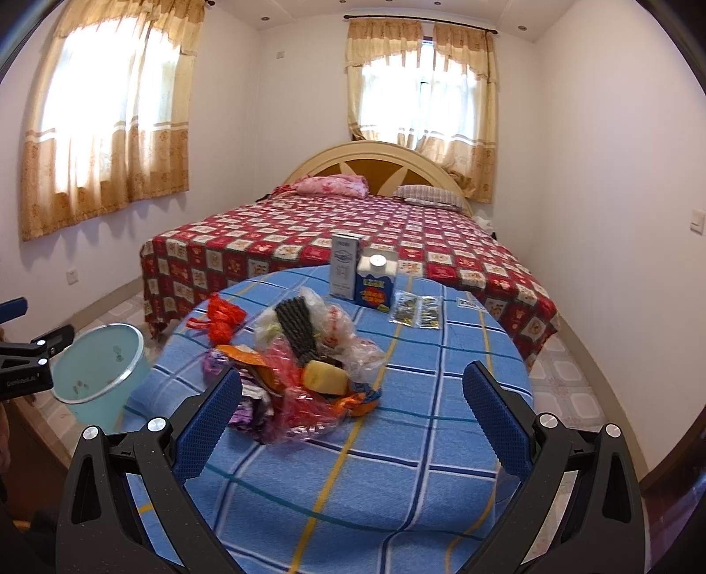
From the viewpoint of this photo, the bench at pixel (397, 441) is 25.3 cm away.
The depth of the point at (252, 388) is 25.9 cm.
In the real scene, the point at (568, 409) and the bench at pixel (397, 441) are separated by 129.8 cm, point to point.
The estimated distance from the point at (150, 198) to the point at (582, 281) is 325.2 cm.
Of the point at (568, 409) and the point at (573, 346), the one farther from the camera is the point at (573, 346).
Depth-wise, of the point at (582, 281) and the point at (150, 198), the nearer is the point at (582, 281).
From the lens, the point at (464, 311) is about 51.9 cm away.
